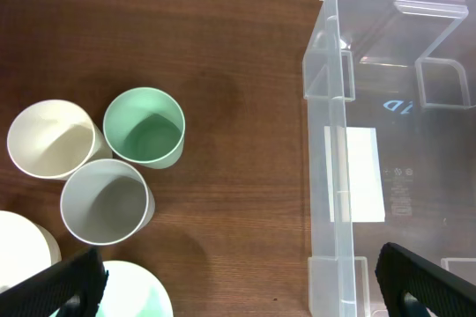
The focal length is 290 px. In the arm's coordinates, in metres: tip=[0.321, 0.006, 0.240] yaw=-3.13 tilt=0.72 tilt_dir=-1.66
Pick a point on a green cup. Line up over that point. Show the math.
Green cup: at (144, 117)
Spot straight below the gripper: (224, 242)
Offset right in the picture ≈ -0.097 m
Offset up in the picture ≈ 0.140 m
Picture right, in the arm's axes = (cos(yaw), sin(yaw)) = (cos(-3.13), sin(-3.13)) = (-1.000, -0.012)
Picture up, in the arm's axes = (-sin(yaw), cos(yaw)) = (0.012, -1.000)
Move = offset right × picture right + offset up × picture up = -0.097 × (-1.000, -0.012) + 0.140 × (0.012, -1.000) = (0.099, -0.139) m
Goal = tip + move = (0.321, 0.006) + (0.099, -0.139) = (0.420, -0.133) m
Distance to move = √(0.099² + (-0.139)²) = 0.171 m
Lined up before the move (within 0.02 m)? 0.171 ≥ 0.02, so no
